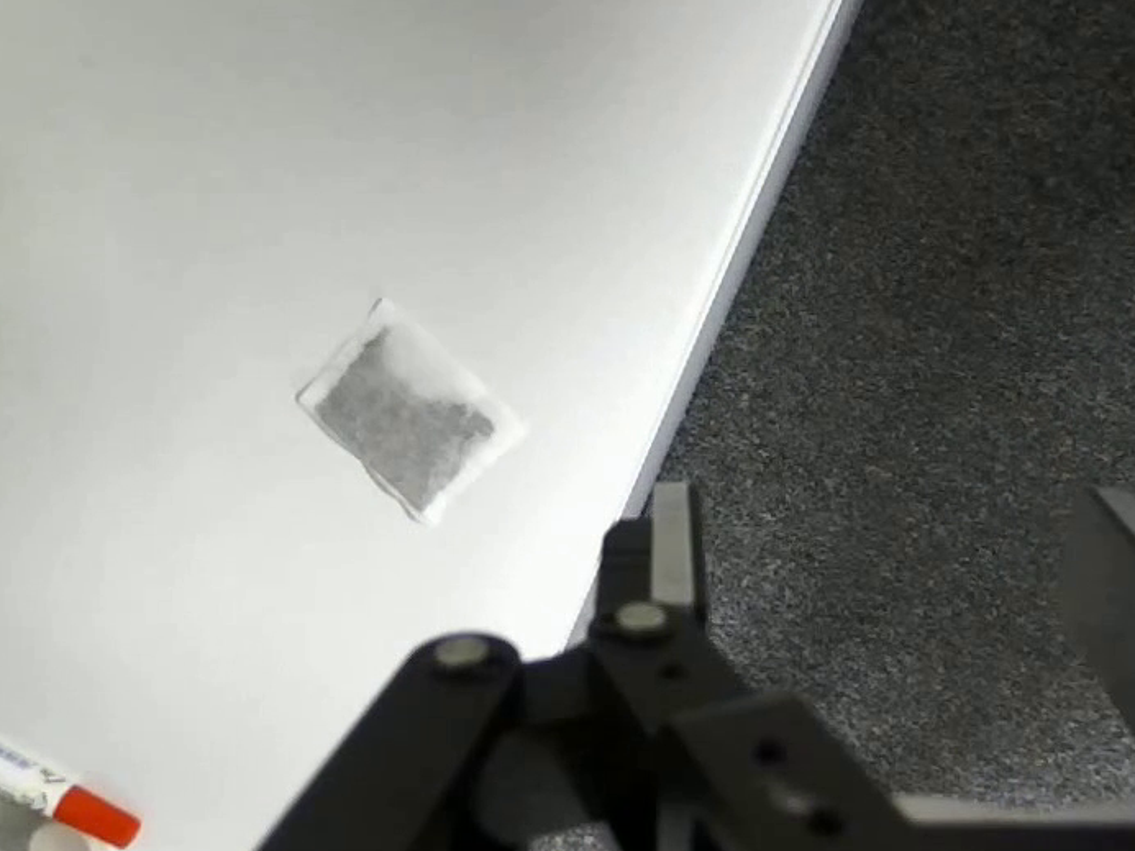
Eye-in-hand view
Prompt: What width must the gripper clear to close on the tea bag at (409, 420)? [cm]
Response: 7.7 cm

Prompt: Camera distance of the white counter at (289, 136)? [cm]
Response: 46.8 cm

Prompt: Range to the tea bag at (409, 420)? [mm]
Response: 495 mm

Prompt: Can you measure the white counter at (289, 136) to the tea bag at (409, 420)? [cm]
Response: 12.1 cm

